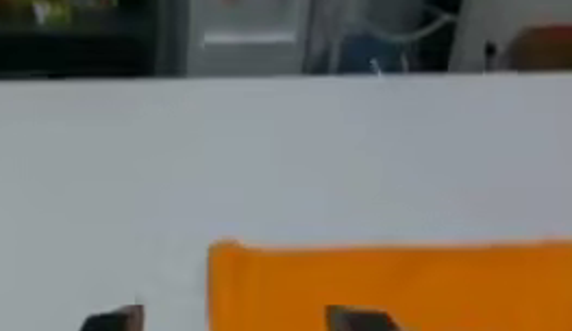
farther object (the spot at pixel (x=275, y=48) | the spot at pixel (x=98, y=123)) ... the spot at pixel (x=275, y=48)
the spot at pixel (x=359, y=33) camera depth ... 211cm
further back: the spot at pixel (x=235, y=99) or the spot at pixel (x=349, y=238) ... the spot at pixel (x=235, y=99)
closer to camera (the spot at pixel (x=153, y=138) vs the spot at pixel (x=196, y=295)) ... the spot at pixel (x=196, y=295)
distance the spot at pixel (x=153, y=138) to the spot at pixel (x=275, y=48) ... 121cm
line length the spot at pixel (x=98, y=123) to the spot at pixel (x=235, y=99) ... 13cm
